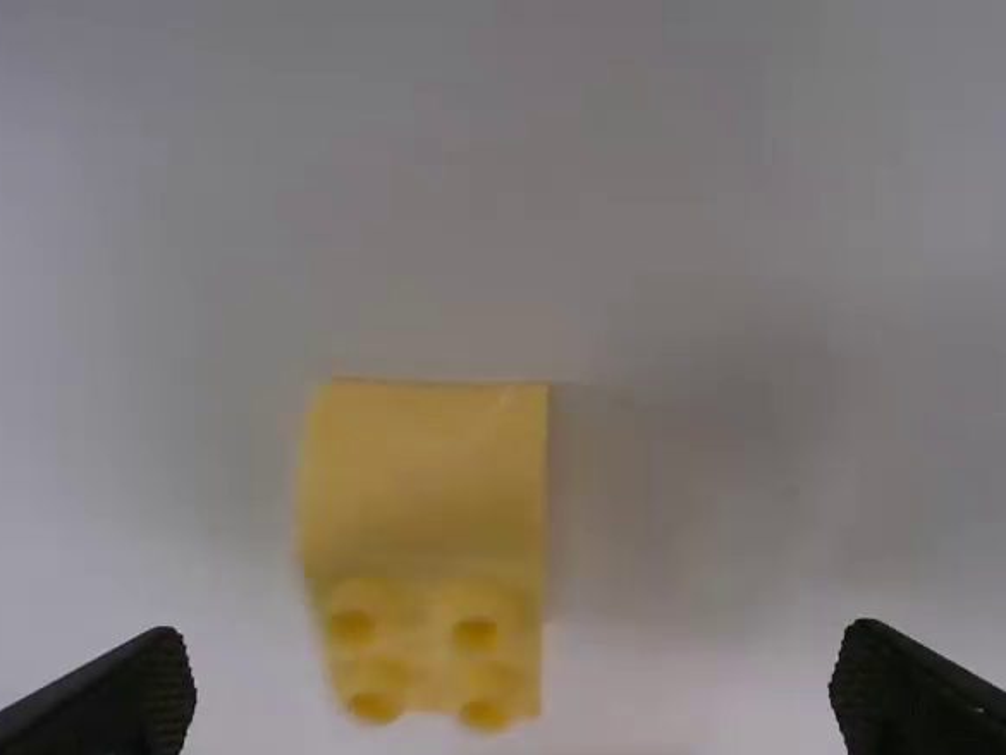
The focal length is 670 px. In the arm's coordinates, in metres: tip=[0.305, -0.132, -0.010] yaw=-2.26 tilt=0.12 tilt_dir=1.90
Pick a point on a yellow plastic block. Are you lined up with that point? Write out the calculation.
Yellow plastic block: pixel (422, 489)
Going straight down, the gripper lands at: (515, 662)
Offset right in the picture: about -0.012 m
Offset up in the picture: about 0.027 m
Picture right, in the arm's axes = (cos(yaw), sin(yaw)) = (cos(-2.26), sin(-2.26)) = (-0.636, -0.772)
Picture up, in the arm's axes = (-sin(yaw), cos(yaw)) = (0.772, -0.636)
Move = offset right * picture right + offset up * picture up = -0.012 * (-0.636, -0.772) + 0.027 * (0.772, -0.636) = (0.028, -0.008) m
New position = tip + move = (0.305, -0.132) + (0.028, -0.008) = (0.333, -0.140) m
Distance to move = sqrt(0.028^2 + (-0.008)^2) = 0.029 m
Lined up (within 0.02 m)? 0.029 >= 0.02, so no
